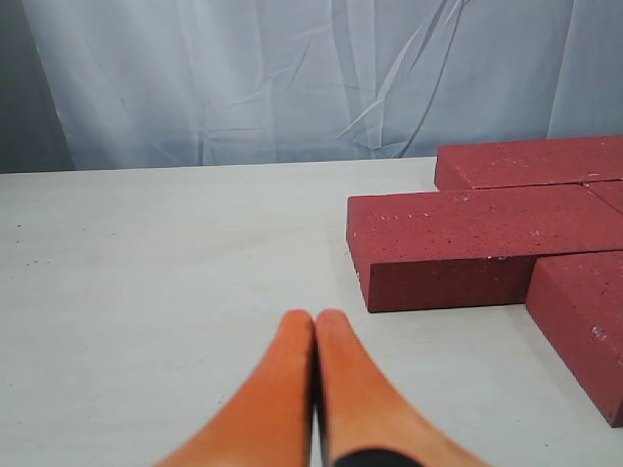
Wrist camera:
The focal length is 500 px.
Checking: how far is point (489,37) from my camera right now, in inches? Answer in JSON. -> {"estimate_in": 26.6}
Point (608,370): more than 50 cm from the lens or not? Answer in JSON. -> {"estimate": false}
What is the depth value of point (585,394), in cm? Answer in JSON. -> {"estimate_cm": 35.0}
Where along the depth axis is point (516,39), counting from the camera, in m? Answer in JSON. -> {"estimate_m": 0.678}
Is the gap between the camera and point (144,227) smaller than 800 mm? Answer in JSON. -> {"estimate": true}
